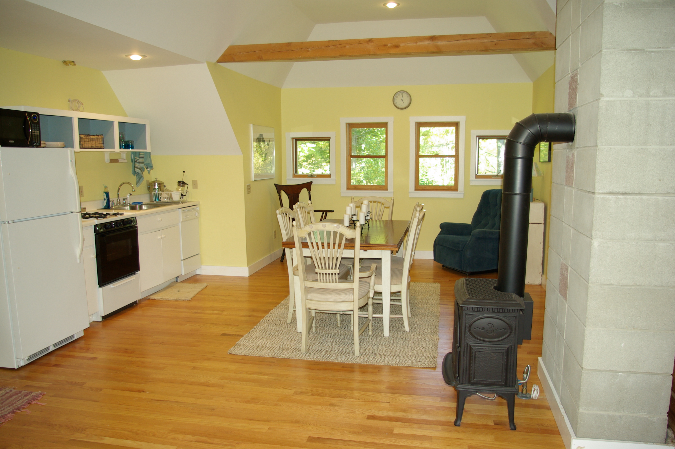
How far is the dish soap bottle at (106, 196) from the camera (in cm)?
525.2
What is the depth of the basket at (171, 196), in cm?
622.3
